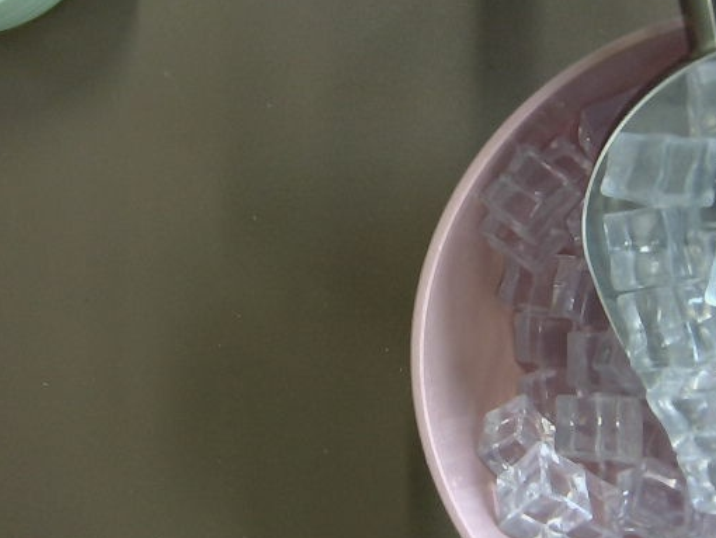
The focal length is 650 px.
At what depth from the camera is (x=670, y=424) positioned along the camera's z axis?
0.20m

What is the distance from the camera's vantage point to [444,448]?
201 millimetres

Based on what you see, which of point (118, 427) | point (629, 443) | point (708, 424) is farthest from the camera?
point (118, 427)

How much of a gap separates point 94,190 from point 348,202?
12.0 cm

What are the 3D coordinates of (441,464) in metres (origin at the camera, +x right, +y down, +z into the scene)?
(0.024, 0.057, 0.191)

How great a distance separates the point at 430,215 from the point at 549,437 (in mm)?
106

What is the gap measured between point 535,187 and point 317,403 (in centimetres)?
14.0

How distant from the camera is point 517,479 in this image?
0.728 feet

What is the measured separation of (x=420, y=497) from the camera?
290mm

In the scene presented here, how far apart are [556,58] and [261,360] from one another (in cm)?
18.8

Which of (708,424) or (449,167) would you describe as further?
(449,167)

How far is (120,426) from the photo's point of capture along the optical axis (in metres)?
0.30

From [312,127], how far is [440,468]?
0.17 metres

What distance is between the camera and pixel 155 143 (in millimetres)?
300

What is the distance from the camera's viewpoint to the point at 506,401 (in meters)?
0.26

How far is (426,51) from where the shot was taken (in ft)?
0.94

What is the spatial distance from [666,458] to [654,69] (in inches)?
5.07

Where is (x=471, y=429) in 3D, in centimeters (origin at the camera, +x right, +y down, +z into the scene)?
(4.1, 5.8, 23.8)

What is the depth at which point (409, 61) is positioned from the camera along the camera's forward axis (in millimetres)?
289

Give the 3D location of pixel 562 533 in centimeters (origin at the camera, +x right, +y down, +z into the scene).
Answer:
(6.7, 8.7, 21.7)

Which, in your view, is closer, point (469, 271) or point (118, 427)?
point (469, 271)

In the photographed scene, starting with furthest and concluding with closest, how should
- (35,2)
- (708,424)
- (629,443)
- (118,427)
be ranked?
(118,427)
(35,2)
(629,443)
(708,424)

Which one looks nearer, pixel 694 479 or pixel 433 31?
pixel 694 479
